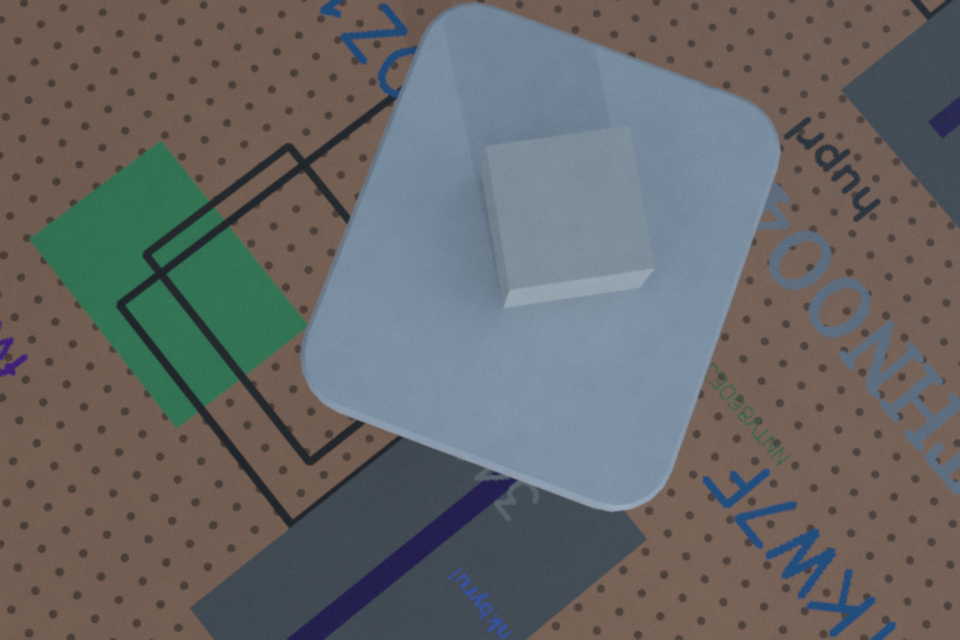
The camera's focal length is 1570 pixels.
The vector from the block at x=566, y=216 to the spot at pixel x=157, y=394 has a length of 0.24 metres.
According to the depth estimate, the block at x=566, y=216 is 0.31 metres from the camera.
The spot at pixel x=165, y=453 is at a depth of 0.51 metres.
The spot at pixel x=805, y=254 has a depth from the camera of 0.53 metres.
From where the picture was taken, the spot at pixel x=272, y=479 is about 0.51 metres away.
